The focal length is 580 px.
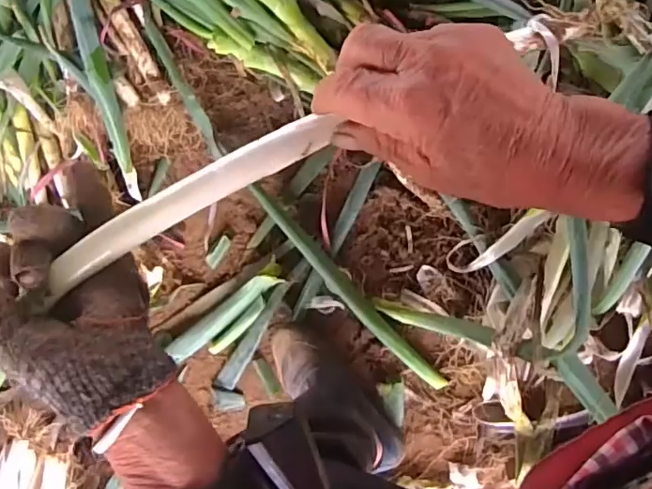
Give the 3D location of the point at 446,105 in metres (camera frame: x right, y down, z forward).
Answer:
(0.049, -0.056, 0.225)

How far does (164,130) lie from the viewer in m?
0.827

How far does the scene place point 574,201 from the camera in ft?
0.738

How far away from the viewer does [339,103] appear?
10.12 inches

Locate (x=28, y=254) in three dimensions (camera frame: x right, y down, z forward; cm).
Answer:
(-15.4, 1.0, 27.0)

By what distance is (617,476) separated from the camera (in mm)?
341

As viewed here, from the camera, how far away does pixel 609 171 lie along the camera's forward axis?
0.221m

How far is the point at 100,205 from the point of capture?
0.286m

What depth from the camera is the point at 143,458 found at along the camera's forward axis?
10.21 inches

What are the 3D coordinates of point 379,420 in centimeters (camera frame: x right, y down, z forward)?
(6.3, 22.0, 69.5)

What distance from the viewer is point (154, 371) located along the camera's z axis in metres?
0.259

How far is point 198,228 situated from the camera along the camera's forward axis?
85.6 centimetres
